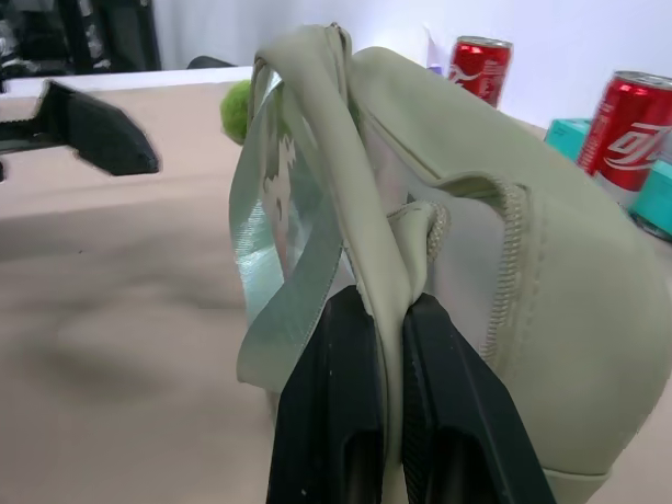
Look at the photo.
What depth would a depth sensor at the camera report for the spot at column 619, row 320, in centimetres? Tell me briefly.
9.1 cm from the camera.
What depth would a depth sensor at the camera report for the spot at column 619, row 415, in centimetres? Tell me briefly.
9.7 cm from the camera.
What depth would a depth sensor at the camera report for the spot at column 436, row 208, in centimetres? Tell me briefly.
9.7 cm from the camera.
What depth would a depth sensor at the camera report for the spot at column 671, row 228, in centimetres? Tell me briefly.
39.1 cm from the camera.
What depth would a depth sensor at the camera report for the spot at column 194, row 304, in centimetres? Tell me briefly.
28.5 cm from the camera.
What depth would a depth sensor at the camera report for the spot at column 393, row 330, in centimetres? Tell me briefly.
7.6 cm from the camera.
